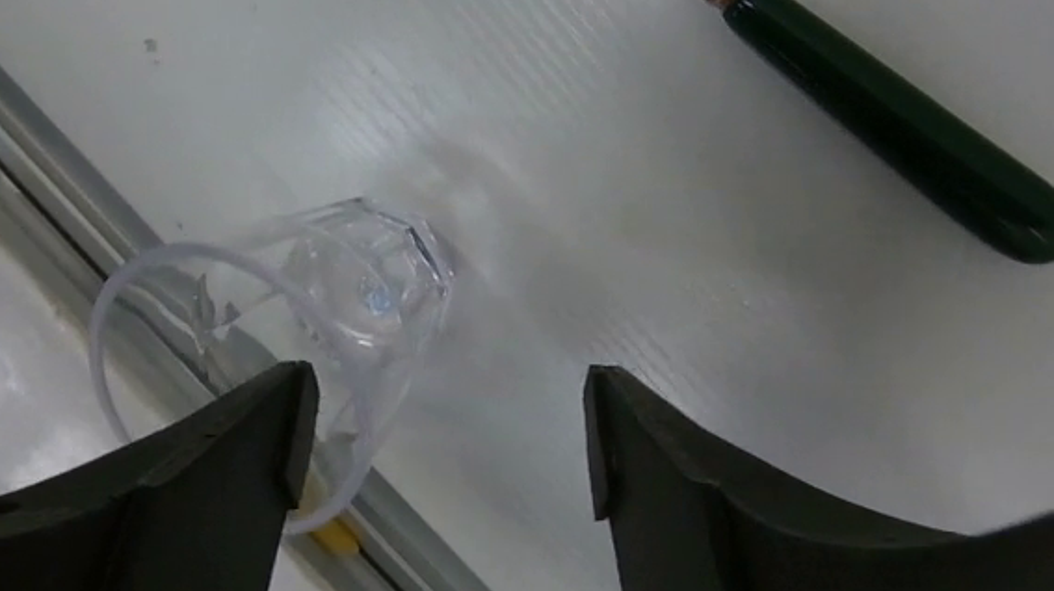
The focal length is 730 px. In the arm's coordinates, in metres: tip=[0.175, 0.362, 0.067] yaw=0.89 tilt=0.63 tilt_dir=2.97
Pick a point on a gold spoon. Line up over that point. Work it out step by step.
Gold spoon: pixel (989, 192)
Where the gripper would land: (516, 303)
Error right in the picture ≈ 0.099 m
Error up in the picture ≈ 0.039 m
Picture right, in the arm's axes = (cos(yaw), sin(yaw)) = (cos(0.89), sin(0.89)) = (0.629, 0.777)
Picture up, in the arm's axes = (-sin(yaw), cos(yaw)) = (-0.777, 0.629)
Move = error right * picture right + error up * picture up = 0.099 * (0.629, 0.777) + 0.039 * (-0.777, 0.629) = (0.032, 0.101) m
New position = tip + move = (0.175, 0.362) + (0.032, 0.101) = (0.207, 0.463) m
Length of the move = sqrt(0.032^2 + 0.101^2) = 0.106 m
Lined up to begin with (within 0.02 m)? 0.106 >= 0.02, so no
